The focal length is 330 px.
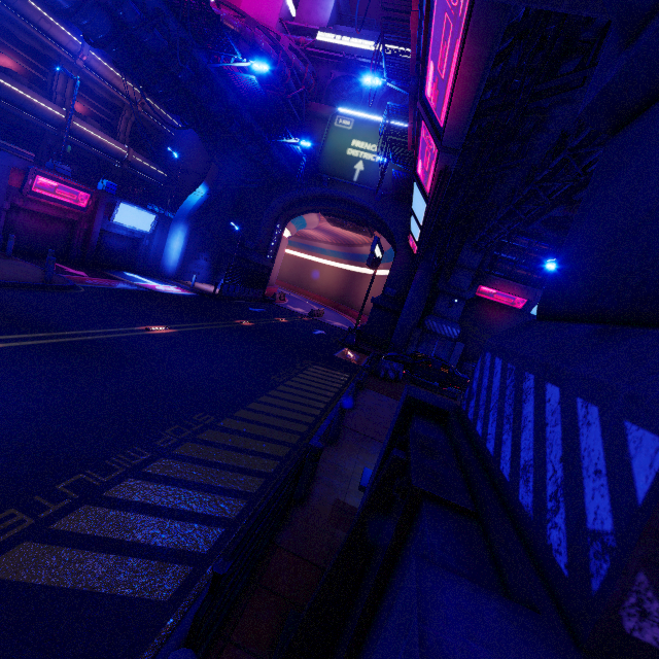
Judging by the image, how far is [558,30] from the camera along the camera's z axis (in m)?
5.68

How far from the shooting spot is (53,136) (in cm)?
2242

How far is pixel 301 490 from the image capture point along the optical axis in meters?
5.60

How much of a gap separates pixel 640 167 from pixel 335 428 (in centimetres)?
713

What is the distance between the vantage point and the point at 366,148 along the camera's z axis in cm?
2858

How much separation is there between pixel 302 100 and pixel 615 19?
1289 inches

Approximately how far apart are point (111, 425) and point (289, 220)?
108 feet

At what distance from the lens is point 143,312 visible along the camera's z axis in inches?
589

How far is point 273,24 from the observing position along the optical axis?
101 feet

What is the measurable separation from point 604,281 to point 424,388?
652 inches

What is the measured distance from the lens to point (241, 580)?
12.7ft

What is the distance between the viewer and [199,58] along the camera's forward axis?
53.2 ft

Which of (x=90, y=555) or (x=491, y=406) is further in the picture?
(x=90, y=555)

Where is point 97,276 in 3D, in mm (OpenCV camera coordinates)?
(-13543, -3093, 19219)

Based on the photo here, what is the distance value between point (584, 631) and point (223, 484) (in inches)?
219

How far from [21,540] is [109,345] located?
7272 millimetres

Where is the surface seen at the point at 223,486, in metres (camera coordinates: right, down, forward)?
(-1.83, 2.73, 5.72)

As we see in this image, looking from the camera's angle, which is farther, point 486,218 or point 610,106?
point 486,218

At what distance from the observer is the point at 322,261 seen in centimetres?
6812

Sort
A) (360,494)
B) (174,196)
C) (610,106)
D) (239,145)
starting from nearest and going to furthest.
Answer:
1. (610,106)
2. (360,494)
3. (239,145)
4. (174,196)

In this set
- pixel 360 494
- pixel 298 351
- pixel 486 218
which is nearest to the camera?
pixel 360 494

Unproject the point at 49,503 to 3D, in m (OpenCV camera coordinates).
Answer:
(-3.67, 2.28, 4.33)

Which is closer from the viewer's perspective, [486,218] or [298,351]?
[298,351]
